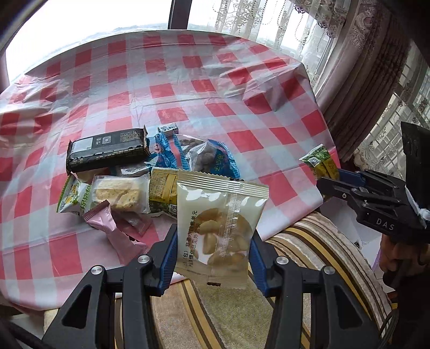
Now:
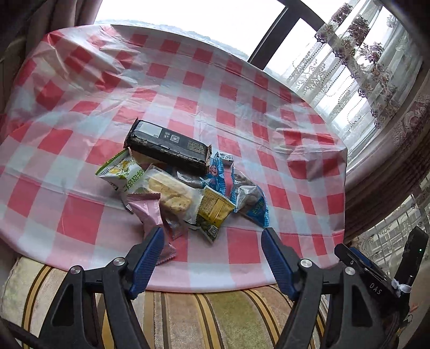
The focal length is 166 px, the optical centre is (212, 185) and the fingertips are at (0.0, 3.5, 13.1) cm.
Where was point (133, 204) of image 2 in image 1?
[91, 221]
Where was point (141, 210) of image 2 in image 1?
[97, 223]
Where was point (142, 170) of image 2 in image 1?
[89, 185]
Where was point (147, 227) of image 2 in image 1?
[109, 237]
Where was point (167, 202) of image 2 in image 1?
[118, 204]
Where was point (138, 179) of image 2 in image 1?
[88, 196]
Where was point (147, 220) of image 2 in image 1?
[105, 230]
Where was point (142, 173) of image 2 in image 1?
[90, 188]
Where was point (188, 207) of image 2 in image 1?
[138, 198]
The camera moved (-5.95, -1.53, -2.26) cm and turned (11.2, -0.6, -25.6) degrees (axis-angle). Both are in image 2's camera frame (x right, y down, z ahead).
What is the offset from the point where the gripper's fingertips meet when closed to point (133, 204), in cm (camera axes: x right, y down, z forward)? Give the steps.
Match in image 1: (91, 221)
Lens distortion: too large to triangulate
Depth by eye ≈ 16.8 cm
Right of the camera ≈ -8.6 cm
Down from the camera ≈ 2.1 cm
From the fingertips = (right, down, depth) - fingertips = (-8.6, 2.1, 16.8) - (0.0, 3.5, 13.1) = (-8.6, -1.4, 3.7) cm
Between the fingers? no
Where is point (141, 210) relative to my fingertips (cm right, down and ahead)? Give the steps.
Match in image 1: (97, 223)
Lens distortion: too large to triangulate
Depth by eye ≈ 16.4 cm
Right of the camera ≈ -7.5 cm
Down from the camera ≈ 2.6 cm
From the fingertips = (right, down, depth) - fingertips = (-7.5, 2.6, 16.4) - (0.0, 3.5, 13.1) = (-7.5, -0.9, 3.3) cm
Between the fingers? no
